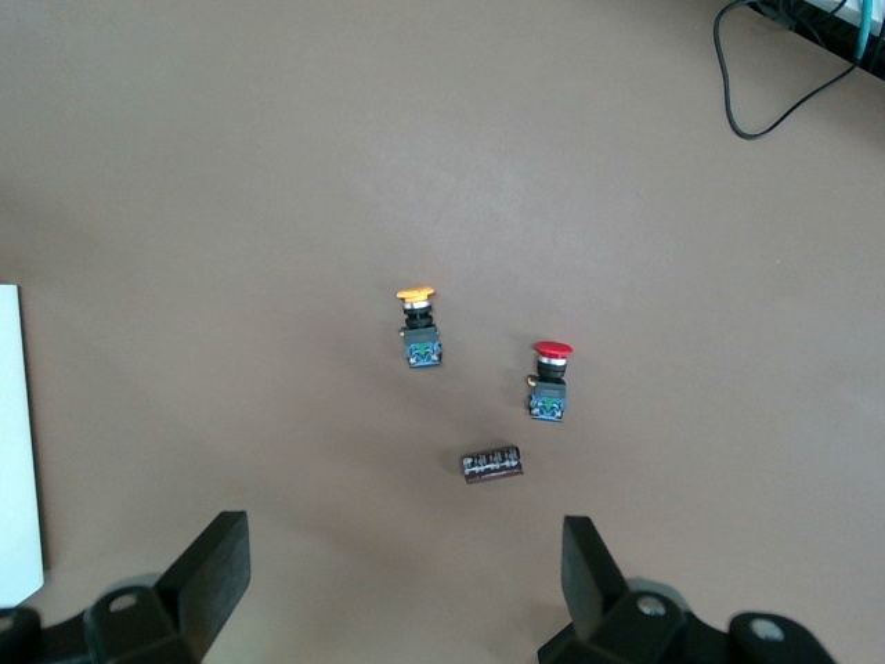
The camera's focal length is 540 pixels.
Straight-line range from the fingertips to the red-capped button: 41 cm.
